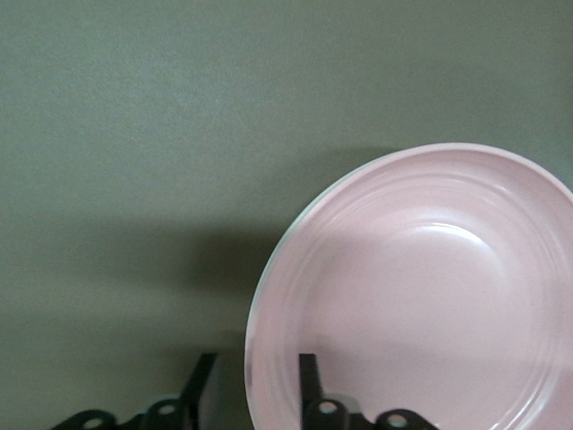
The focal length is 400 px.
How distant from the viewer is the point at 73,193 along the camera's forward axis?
0.616 ft

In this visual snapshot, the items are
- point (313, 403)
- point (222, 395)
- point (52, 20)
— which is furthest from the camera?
point (222, 395)

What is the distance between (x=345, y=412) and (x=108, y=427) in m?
0.07

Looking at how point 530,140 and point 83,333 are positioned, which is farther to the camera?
point 530,140

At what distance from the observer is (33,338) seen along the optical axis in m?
0.19

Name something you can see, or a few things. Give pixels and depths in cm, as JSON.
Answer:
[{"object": "pale pink plate", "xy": [444, 304], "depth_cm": 21.8}]

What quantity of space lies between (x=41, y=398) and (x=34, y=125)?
0.13 m

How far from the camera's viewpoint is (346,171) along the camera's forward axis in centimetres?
21.0

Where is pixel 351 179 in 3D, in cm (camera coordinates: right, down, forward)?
(3.0, -1.6, 18.3)

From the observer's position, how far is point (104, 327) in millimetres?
196

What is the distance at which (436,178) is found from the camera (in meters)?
0.20

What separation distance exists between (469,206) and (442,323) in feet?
0.21

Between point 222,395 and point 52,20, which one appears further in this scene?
point 222,395

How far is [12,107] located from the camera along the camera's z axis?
180 millimetres

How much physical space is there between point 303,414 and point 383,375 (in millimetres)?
112

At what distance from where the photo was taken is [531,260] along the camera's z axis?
0.22 m

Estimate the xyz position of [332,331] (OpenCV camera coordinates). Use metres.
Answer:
(0.024, 0.061, 0.207)

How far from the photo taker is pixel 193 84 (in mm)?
193
